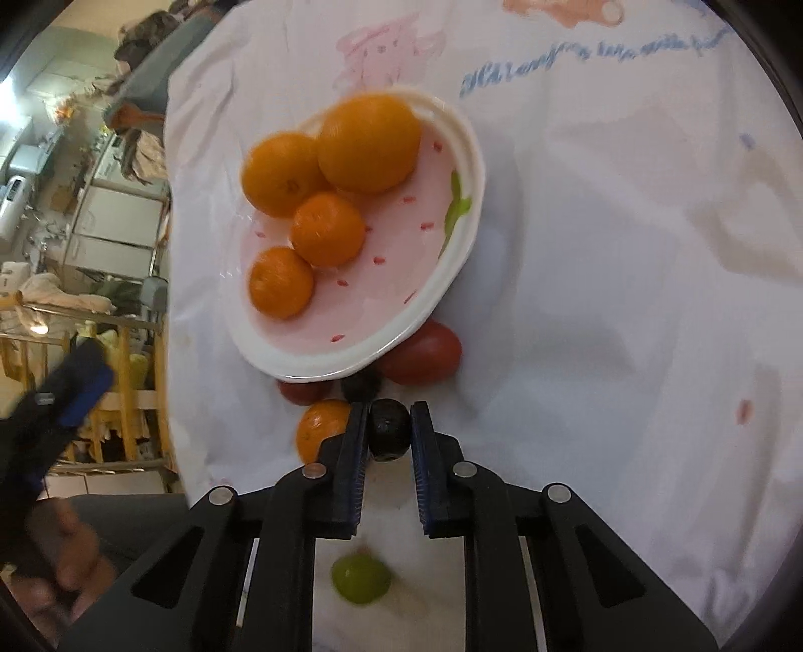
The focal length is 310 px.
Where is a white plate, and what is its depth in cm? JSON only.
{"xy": [401, 326], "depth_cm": 13.2}
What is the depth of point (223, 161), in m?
0.267
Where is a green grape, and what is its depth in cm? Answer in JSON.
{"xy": [359, 577], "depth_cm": 11.9}
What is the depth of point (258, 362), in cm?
17.3
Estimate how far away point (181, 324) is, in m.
0.234
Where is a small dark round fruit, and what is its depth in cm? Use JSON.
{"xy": [387, 435], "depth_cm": 10.6}
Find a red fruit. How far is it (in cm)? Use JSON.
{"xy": [427, 353], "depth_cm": 13.1}
